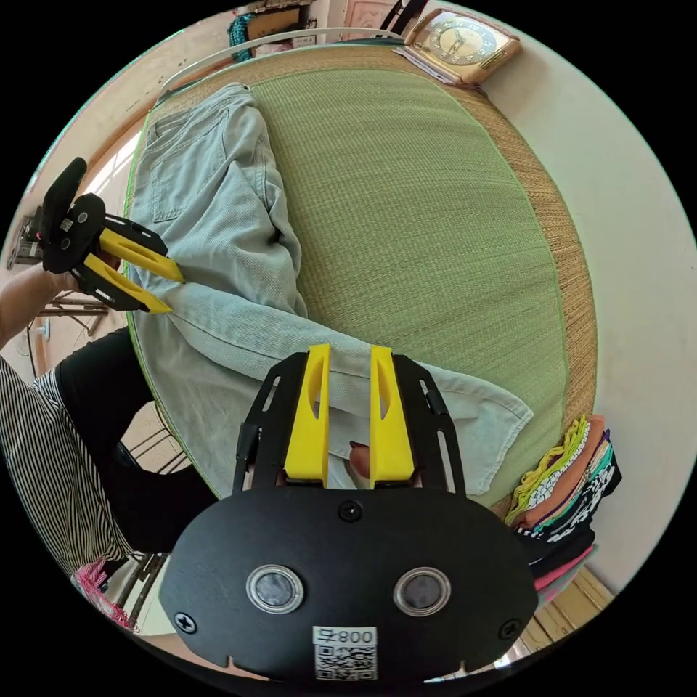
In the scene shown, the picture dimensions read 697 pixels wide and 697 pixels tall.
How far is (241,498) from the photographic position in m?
0.044

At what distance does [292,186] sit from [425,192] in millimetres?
148

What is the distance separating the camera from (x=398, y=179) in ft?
0.579

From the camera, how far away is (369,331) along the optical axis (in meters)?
0.201

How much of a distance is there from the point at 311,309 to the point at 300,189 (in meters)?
0.133

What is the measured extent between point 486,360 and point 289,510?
0.256 m

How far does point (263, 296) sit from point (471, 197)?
0.910 ft

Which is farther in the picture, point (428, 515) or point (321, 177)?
point (321, 177)

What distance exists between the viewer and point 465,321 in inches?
8.12

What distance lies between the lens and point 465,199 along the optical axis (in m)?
0.184

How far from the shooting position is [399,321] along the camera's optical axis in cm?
20.1

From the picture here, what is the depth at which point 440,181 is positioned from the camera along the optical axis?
181 mm

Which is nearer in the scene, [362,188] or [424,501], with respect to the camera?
[424,501]

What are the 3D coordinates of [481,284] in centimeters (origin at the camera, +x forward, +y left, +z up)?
(20.1, -15.9, 8.1)

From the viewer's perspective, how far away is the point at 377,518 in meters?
0.042

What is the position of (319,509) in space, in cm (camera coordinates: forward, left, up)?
(4.4, 0.7, -4.1)

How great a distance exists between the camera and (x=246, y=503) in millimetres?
43

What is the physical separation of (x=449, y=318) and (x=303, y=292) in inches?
6.18

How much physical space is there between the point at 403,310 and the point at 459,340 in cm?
7.7

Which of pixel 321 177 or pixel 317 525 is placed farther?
pixel 321 177

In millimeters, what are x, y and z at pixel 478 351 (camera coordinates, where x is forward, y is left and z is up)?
(212, -157, 1)
